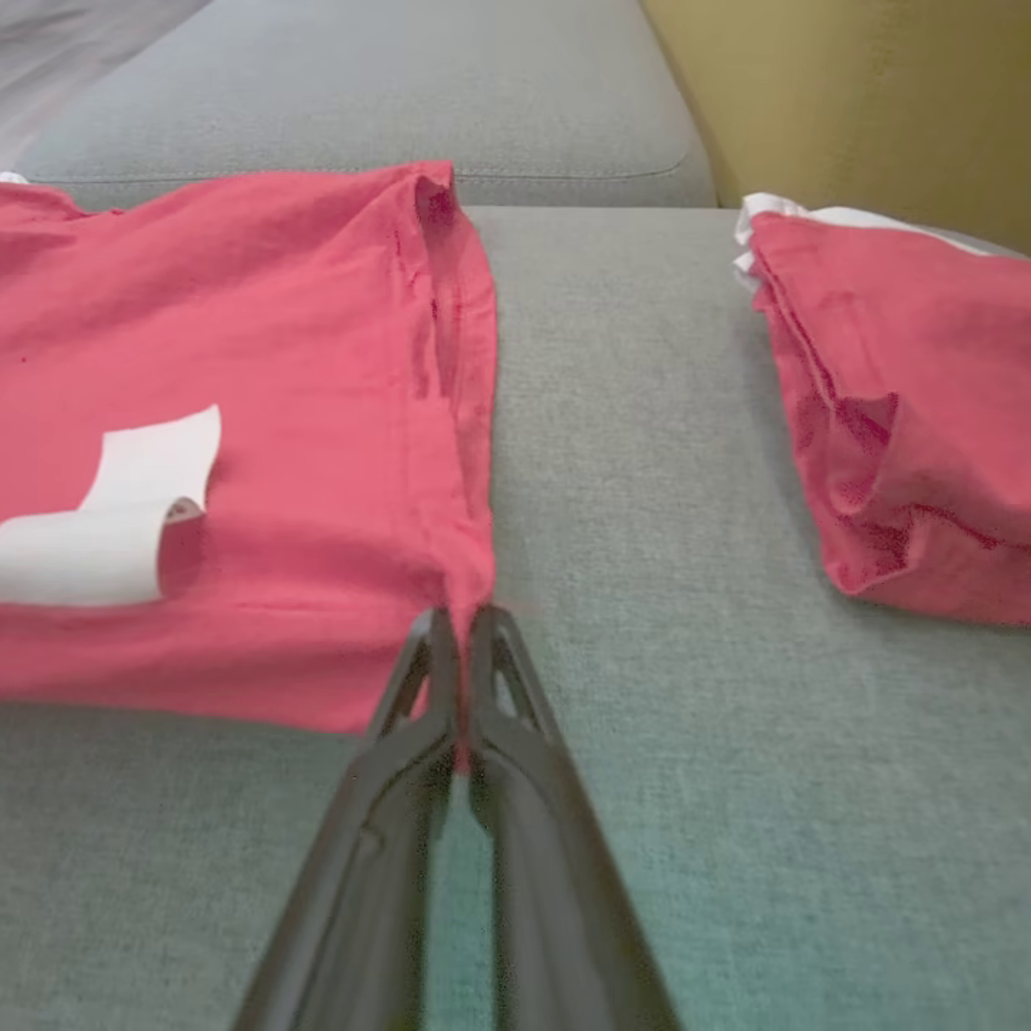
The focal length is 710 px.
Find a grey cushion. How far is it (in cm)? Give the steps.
Position in the image: (517, 88)
Edges: (70, 104), (682, 102)
Apparent size = sqrt((682 - 70)**2 + (104 - 102)**2) = 612 px
Actual size ~ 49.2 cm
Distance from the camera = focal length * actual size / apparent size = 710 * 49.2 / 612 = 57.1 cm
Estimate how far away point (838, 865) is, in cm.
13.6
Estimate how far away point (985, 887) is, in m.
0.134
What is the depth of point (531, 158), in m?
0.479
